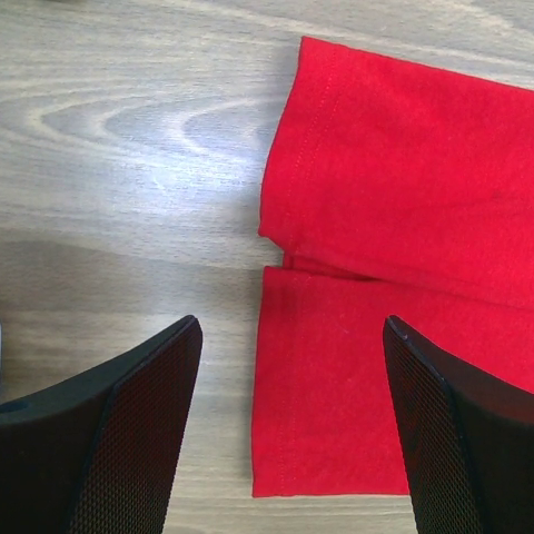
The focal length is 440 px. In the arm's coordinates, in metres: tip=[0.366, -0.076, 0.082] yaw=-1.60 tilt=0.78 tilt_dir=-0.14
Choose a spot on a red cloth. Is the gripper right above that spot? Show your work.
Red cloth: pixel (484, 211)
Where the gripper would land: (282, 290)
Gap right in the picture ≈ 0.104 m
Gap up in the picture ≈ 0.037 m
Picture right, in the arm's axes = (cos(yaw), sin(yaw)) = (cos(-1.60), sin(-1.60)) = (-0.029, -1.000)
Picture up, in the arm's axes = (-sin(yaw), cos(yaw)) = (1.000, -0.029)
Move = gap right × picture right + gap up × picture up = 0.104 × (-0.029, -1.000) + 0.037 × (1.000, -0.029) = (0.034, -0.105) m
Goal = tip + move = (0.366, -0.076) + (0.034, -0.105) = (0.400, -0.181) m
Length of the move = √(0.034² + (-0.105)²) = 0.110 m
Lined up (within 0.02 m)? 0.110 ≥ 0.02, so no
